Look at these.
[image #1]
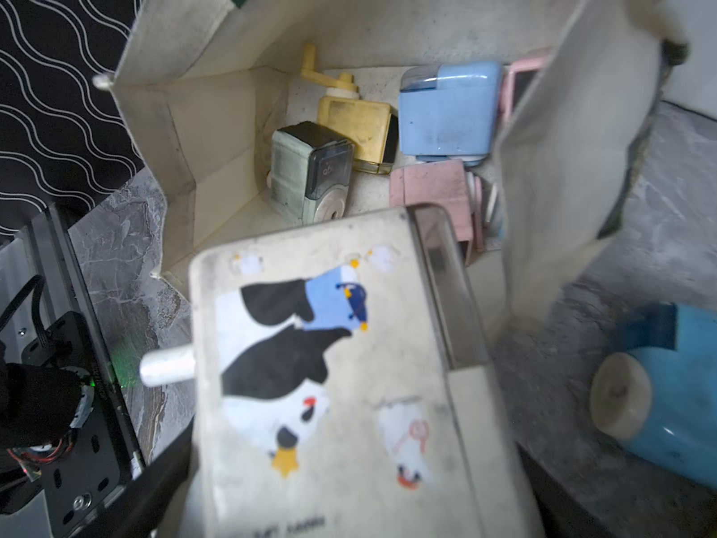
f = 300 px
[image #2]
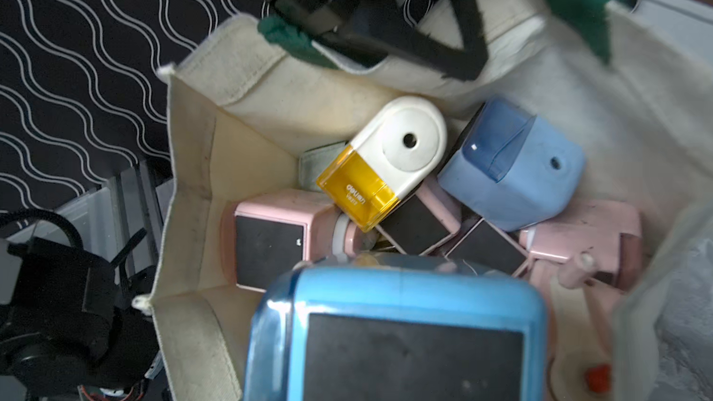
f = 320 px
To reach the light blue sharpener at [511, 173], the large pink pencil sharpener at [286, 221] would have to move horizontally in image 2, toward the right.
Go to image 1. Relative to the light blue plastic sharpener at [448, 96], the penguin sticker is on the left in the image.
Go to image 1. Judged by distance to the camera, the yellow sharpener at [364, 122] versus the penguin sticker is farther.
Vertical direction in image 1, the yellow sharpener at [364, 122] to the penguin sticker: down.
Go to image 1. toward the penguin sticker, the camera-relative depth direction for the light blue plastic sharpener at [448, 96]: closer
